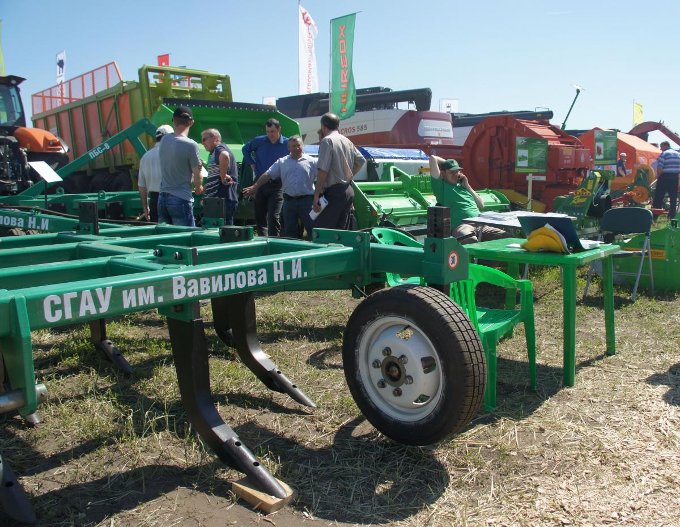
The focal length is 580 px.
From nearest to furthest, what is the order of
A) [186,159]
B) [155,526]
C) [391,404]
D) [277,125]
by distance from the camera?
[155,526]
[391,404]
[186,159]
[277,125]

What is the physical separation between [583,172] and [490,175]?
1.90 m

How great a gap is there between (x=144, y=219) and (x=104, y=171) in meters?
4.53

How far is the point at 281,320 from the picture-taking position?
4750 millimetres

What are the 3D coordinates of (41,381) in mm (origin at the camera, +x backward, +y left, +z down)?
(-3436, 1753, 691)

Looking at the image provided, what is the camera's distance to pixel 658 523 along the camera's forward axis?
2.04 metres

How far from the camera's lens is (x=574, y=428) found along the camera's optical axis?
2.80 m

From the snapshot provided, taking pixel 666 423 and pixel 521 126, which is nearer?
pixel 666 423

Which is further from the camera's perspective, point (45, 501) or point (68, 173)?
point (68, 173)

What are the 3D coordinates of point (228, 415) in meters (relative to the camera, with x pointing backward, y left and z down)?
(-2.95, 0.56, 0.77)

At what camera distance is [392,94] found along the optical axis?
20.0m

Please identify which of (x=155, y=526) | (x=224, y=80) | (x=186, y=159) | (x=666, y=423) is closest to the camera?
(x=155, y=526)

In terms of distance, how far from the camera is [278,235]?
6.56m

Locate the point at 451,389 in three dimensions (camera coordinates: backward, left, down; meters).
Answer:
(-2.15, -0.41, 0.46)

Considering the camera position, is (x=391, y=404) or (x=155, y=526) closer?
(x=155, y=526)

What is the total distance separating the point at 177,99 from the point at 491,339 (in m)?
6.98

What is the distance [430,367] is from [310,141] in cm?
1887

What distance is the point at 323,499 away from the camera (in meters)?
2.19

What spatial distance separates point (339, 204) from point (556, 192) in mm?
7603

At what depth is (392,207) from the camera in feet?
23.6

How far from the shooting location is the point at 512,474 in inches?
92.8

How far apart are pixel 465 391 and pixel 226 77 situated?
9728mm

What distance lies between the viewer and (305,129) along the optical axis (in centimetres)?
2077
